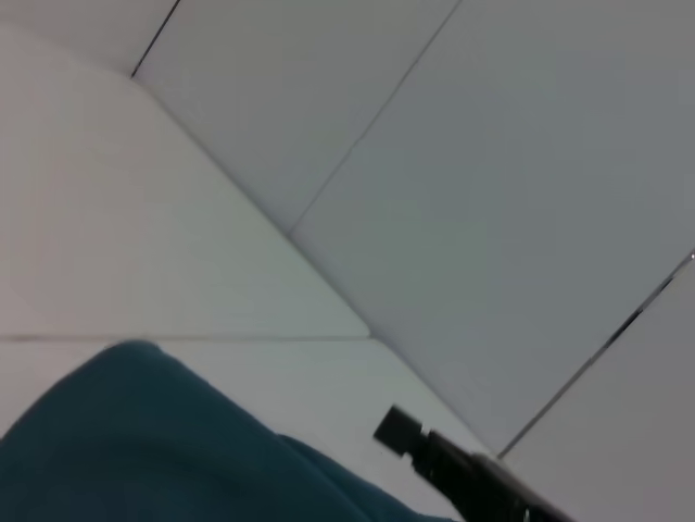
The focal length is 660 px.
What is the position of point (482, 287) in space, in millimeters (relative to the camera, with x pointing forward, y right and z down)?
(741, 159, 25)

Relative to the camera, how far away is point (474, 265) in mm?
748

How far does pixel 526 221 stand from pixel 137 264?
0.414 meters

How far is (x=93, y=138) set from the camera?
715 mm

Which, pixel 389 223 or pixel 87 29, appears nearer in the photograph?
pixel 389 223

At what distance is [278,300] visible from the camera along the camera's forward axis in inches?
26.78

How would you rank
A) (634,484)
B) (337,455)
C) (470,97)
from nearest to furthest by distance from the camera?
(337,455) → (634,484) → (470,97)

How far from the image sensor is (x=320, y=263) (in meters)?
0.847

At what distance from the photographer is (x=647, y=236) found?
66.6cm

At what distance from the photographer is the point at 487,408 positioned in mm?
728

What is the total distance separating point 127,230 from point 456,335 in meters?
0.376

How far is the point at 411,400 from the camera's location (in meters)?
0.692

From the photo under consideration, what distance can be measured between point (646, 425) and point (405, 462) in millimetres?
258

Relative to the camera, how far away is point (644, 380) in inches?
25.85

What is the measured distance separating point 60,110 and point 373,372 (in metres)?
0.437

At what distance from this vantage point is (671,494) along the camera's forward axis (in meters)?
0.638

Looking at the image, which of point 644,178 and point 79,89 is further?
point 79,89

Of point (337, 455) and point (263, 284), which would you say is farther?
point (263, 284)

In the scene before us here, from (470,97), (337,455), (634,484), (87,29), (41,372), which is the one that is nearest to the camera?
(41,372)

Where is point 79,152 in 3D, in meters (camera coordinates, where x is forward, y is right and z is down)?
(0.659, -0.257, -0.111)

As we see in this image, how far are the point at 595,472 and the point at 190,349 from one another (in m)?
0.435

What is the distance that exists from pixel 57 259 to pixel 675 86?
1.953ft

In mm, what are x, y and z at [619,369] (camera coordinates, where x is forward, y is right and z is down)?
(668, 279, 104)
